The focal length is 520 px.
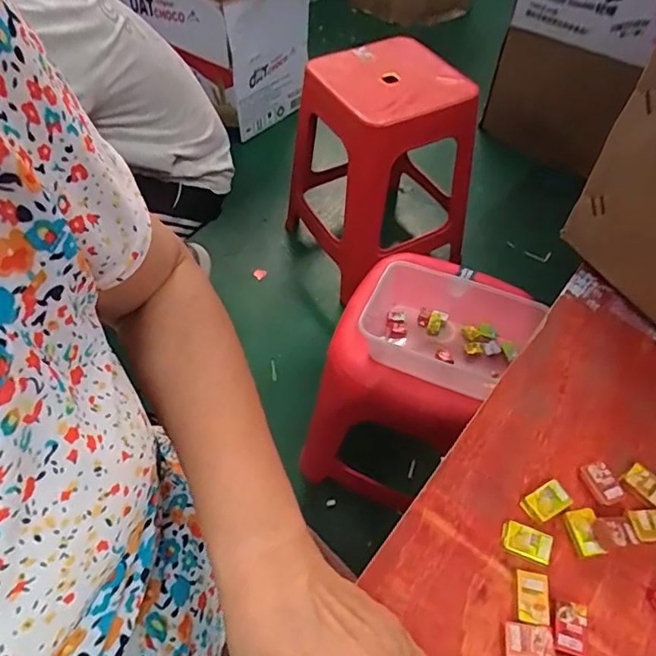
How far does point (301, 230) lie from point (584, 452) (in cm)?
107.7

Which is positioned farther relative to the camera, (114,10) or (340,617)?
(114,10)

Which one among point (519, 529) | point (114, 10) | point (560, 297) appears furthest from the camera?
point (114, 10)

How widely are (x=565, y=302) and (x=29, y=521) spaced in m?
0.384

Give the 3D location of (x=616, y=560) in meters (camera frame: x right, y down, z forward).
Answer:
(0.163, 0.132, 0.293)

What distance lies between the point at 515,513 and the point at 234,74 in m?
1.366

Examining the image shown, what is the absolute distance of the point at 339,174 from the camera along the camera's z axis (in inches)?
47.13

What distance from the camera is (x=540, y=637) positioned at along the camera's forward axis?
0.882 feet

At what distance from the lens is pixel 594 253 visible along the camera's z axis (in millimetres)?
424

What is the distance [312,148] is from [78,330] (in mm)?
990

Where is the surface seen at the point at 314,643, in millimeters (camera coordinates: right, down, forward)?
(-6, 134, 219)

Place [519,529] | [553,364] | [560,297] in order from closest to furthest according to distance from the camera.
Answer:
[519,529] → [553,364] → [560,297]

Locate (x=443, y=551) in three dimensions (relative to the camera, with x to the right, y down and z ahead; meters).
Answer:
(0.068, 0.131, 0.301)

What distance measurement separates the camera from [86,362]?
0.239 m

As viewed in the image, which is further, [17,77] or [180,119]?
[180,119]

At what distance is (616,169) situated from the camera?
36.7 cm

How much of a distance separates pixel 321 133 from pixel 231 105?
494 mm

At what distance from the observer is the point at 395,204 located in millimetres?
1429

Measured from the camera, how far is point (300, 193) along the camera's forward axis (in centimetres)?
120.5

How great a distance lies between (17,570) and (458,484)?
0.237 m

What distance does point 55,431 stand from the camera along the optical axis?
20.9cm

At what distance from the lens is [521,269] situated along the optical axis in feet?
4.532
